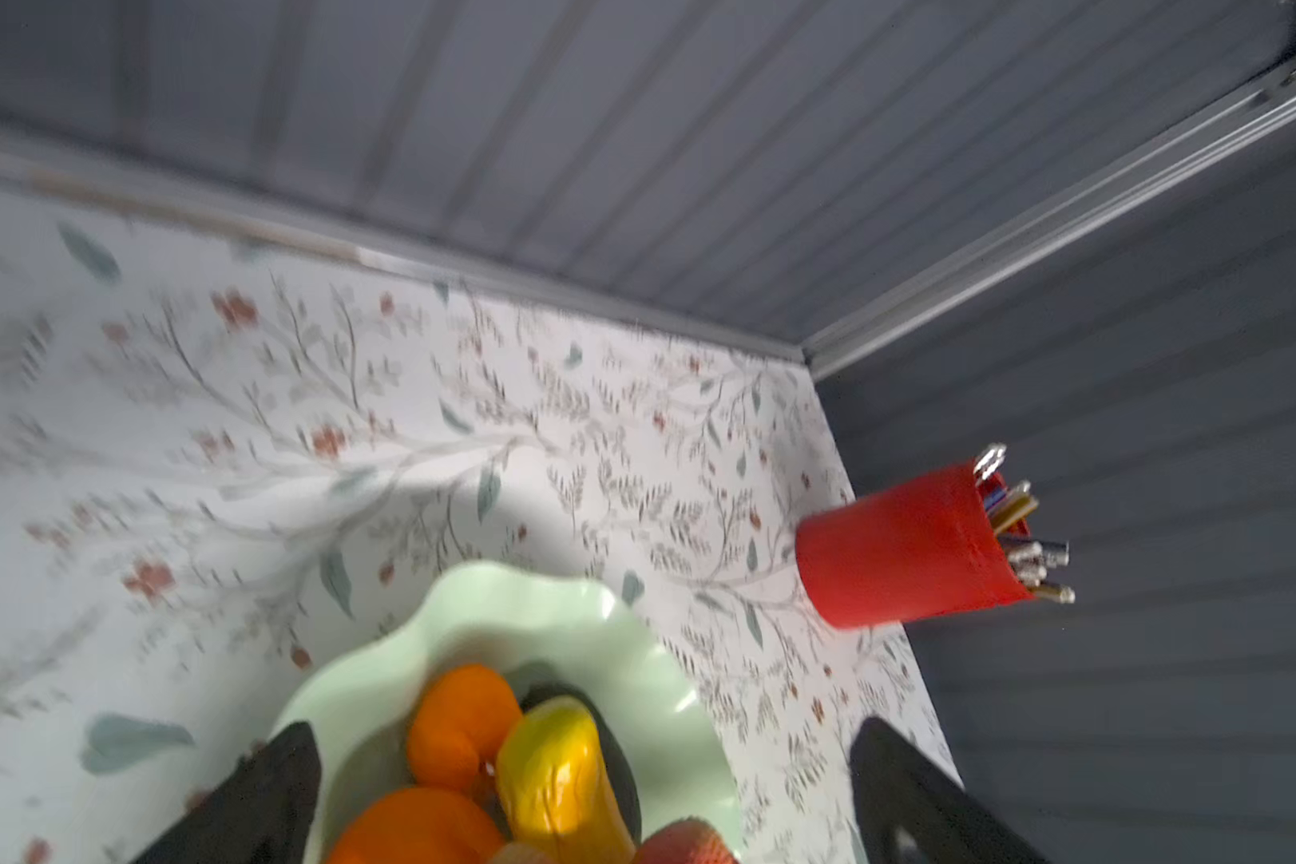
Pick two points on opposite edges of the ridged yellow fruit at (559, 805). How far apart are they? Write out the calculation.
Real size ≈ 4.0 cm
Edges: (508, 822), (612, 789)
Apparent size = √((612 − 508)² + (822 − 789)²) = 109 px
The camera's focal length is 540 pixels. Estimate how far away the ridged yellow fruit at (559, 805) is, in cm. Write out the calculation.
Distance from the camera = focal length × real size ÷ apparent size = 540 × 4.0 ÷ 109 = 19.8 cm
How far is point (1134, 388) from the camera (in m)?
0.50
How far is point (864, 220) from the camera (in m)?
0.49
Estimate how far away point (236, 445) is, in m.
0.25
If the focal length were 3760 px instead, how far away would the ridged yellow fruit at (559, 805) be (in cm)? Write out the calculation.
Distance from the camera = focal length × real size ÷ apparent size = 3760 × 4.0 ÷ 109 = 138.0 cm
